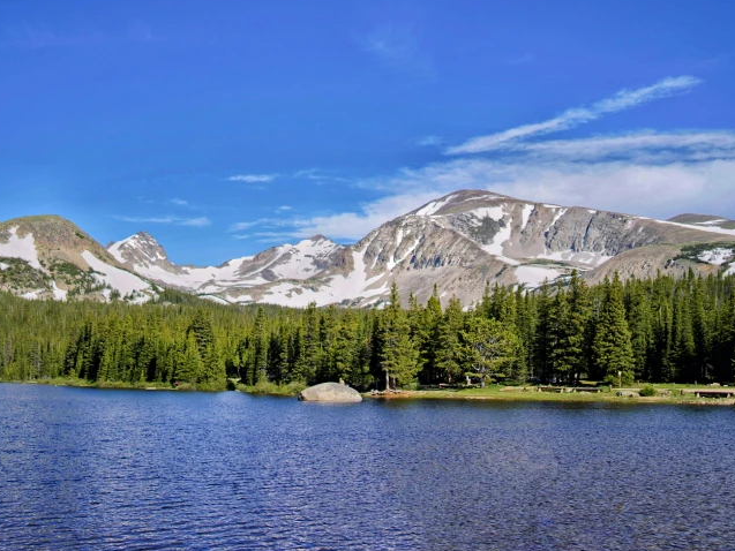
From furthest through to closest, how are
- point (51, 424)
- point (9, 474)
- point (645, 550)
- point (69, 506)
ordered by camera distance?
point (51, 424)
point (9, 474)
point (69, 506)
point (645, 550)

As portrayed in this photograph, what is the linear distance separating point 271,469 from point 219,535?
15998mm

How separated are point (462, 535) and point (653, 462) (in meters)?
24.2

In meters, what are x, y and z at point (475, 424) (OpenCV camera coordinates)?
(10.54, 14.56, 74.11)

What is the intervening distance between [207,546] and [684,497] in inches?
1014

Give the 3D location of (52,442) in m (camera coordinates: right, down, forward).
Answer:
(-25.04, 13.27, 59.86)

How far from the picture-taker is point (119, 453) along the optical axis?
54557mm

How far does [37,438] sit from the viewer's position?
2424 inches

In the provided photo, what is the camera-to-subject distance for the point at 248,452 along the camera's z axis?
55.8 metres

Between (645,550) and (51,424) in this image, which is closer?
(645,550)

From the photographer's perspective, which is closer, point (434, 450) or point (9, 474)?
point (9, 474)

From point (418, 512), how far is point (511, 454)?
1918cm

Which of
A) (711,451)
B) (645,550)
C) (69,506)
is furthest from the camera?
(711,451)

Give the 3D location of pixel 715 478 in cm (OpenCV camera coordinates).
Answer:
(2104, 1231, 4627)

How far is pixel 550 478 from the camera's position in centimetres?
4586

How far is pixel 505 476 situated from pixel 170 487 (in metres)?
20.0

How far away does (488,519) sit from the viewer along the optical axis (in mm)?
35974

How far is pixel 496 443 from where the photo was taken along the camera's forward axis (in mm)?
60788

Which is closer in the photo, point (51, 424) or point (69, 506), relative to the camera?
point (69, 506)

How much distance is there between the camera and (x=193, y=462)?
50.9 meters

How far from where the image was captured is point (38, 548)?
30157 mm

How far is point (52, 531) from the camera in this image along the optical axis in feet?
107

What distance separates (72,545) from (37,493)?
1084 cm
